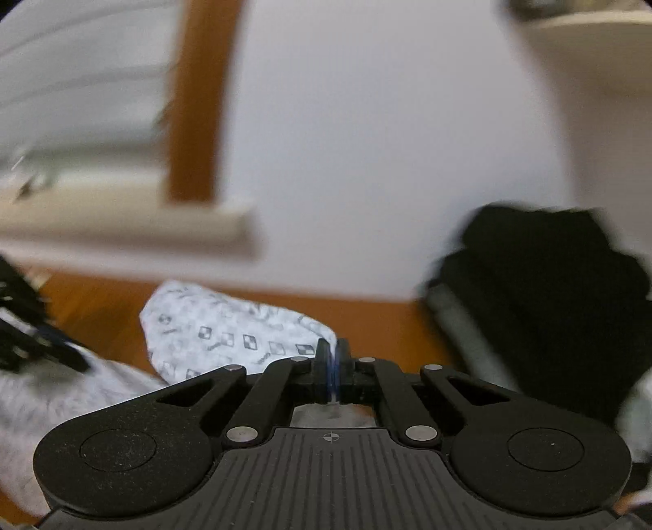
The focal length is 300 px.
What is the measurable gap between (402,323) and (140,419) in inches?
15.04

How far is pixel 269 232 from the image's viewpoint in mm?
351

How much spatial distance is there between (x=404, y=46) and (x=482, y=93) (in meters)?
0.10

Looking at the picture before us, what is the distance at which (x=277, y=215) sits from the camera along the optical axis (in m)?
0.34

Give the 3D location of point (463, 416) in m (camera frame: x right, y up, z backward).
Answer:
(0.031, -0.033, -0.060)

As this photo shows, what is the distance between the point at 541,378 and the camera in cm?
21.8

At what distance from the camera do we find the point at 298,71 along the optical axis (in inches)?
10.31

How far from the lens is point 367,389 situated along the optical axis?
3.49 inches

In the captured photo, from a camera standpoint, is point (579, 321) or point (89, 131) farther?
point (89, 131)

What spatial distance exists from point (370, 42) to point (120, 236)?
0.38 meters

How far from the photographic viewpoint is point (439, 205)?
33.4 centimetres

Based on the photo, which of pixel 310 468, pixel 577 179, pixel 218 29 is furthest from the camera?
pixel 577 179

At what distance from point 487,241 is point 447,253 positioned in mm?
64

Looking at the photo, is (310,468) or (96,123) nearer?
(310,468)

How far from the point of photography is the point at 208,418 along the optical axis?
0.06m

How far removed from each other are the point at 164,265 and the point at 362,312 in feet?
0.90

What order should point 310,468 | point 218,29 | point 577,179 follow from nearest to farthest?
point 310,468 → point 218,29 → point 577,179

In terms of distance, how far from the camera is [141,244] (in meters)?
0.35

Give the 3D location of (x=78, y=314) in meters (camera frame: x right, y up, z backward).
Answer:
(-0.332, -0.055, -0.293)

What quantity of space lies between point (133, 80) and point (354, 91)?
1.048ft

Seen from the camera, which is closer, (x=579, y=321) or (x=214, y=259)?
(x=579, y=321)

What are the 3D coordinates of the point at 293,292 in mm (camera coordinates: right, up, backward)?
(-49, -24, -392)

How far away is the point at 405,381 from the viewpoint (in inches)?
3.16
